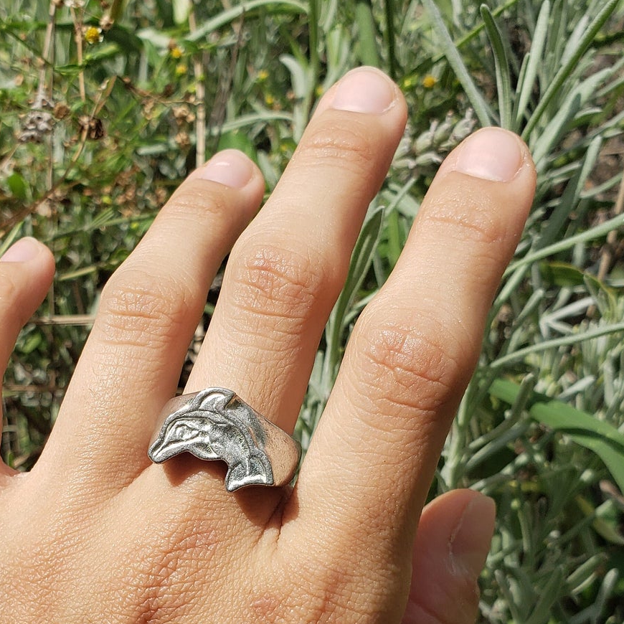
Guess the length of the silver ring near 226,438.
1: 2.5 centimeters
2: 1.3 centimeters
1: 2.5 centimeters
